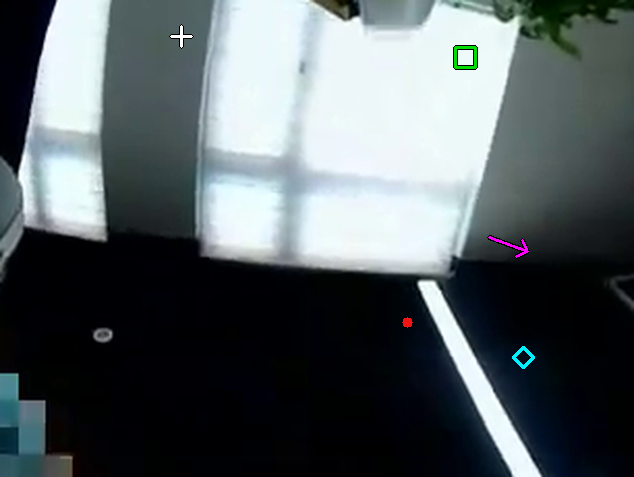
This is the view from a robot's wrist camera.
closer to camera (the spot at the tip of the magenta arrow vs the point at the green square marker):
The point at the green square marker.
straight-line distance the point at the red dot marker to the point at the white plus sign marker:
2.2 m.
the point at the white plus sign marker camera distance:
2.2 m.
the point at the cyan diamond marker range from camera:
2.5 m.
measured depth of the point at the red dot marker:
2.8 m.
